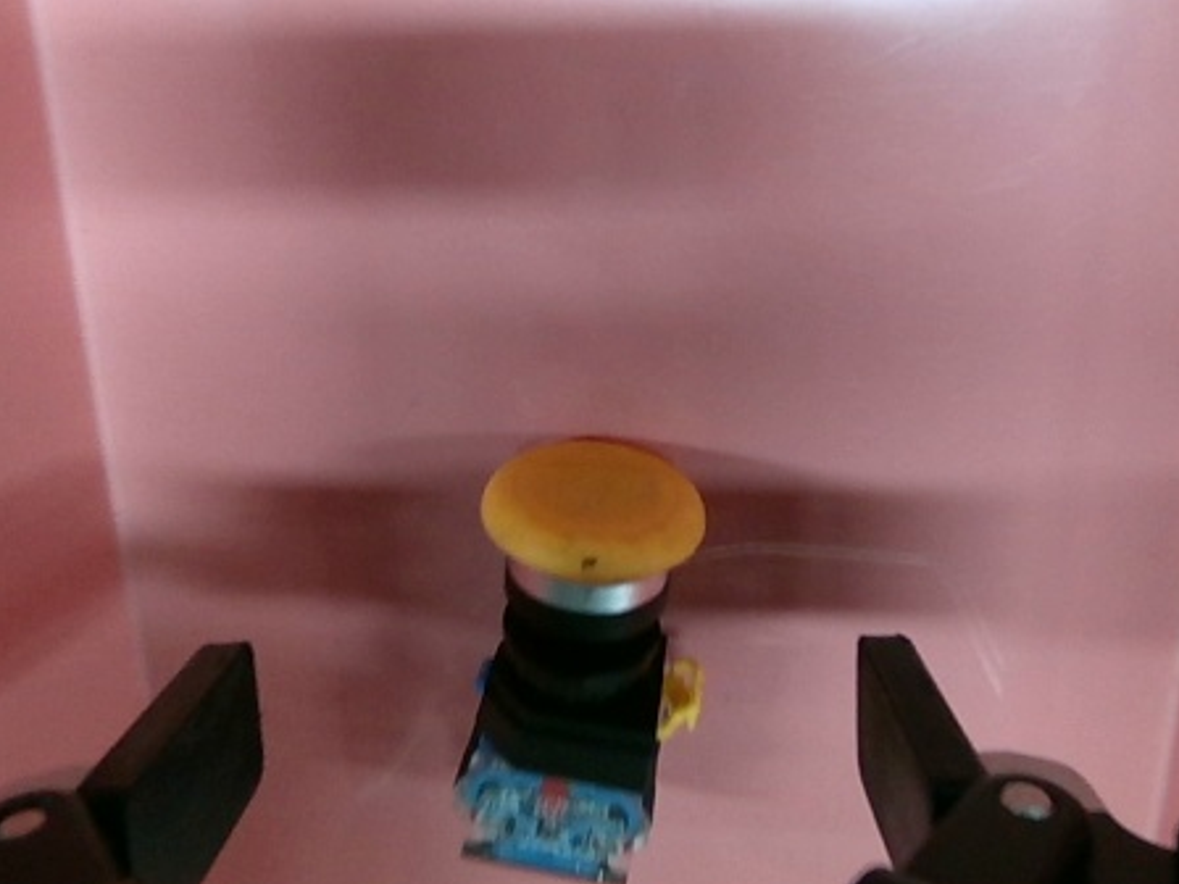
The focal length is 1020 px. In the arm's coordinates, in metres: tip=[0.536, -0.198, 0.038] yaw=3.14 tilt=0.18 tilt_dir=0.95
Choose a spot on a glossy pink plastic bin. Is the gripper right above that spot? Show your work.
Glossy pink plastic bin: at (888, 93)
Spot straight below the gripper: (571, 624)
Offset right in the picture: about 0.053 m
Offset up in the picture: about 0.088 m
Picture right, in the arm's axes = (cos(yaw), sin(yaw)) = (cos(3.14), sin(3.14)) = (-1.000, 0.002)
Picture up, in the arm's axes = (-sin(yaw), cos(yaw)) = (-0.002, -1.000)
Move = offset right * picture right + offset up * picture up = 0.053 * (-1.000, 0.002) + 0.088 * (-0.002, -1.000) = (-0.053, -0.088) m
New position = tip + move = (0.536, -0.198) + (-0.053, -0.088) = (0.483, -0.286) m
Length of the move = sqrt((-0.053)^2 + (-0.088)^2) = 0.103 m
Lined up (within 0.02 m)? 0.103 >= 0.02, so no
